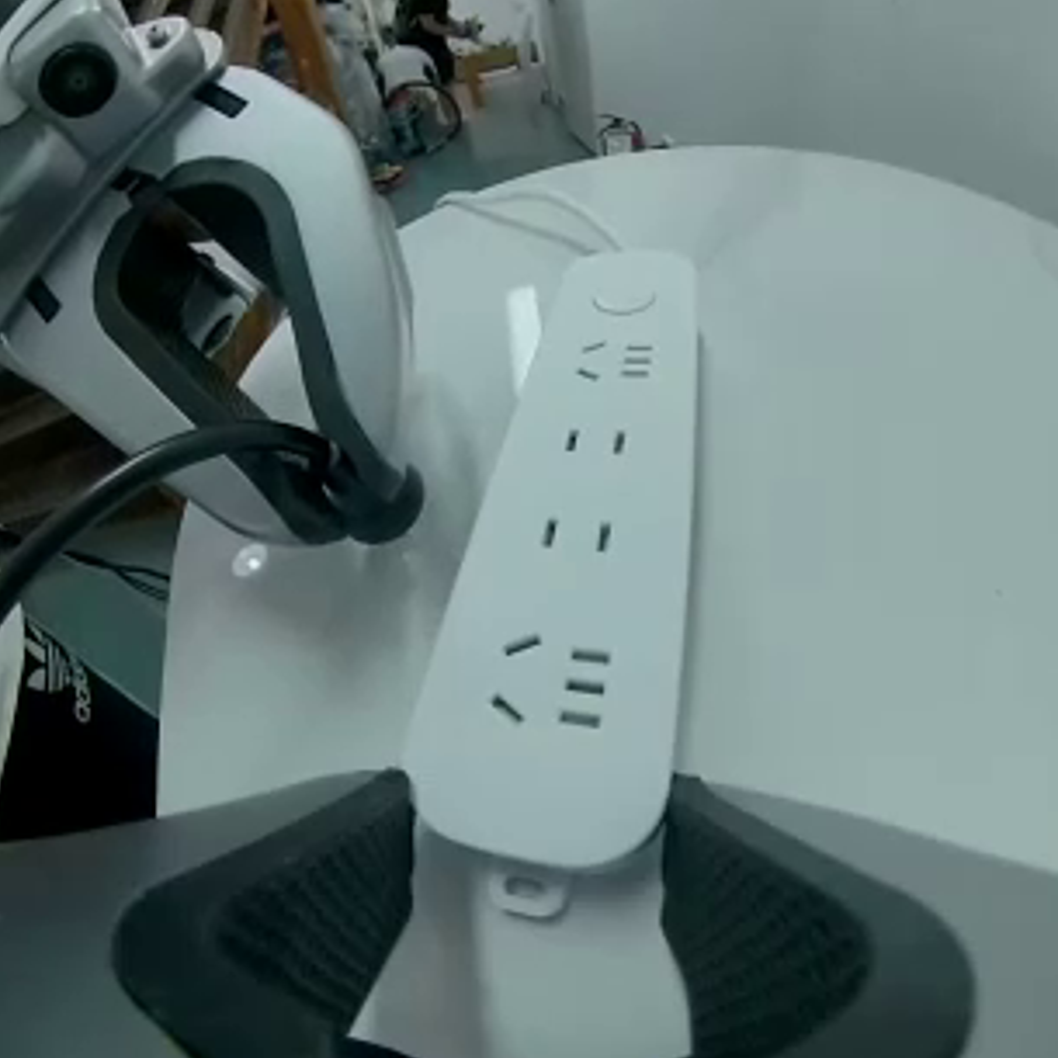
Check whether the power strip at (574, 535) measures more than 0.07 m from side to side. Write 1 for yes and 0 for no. 0
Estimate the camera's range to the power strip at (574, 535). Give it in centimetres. 11.4
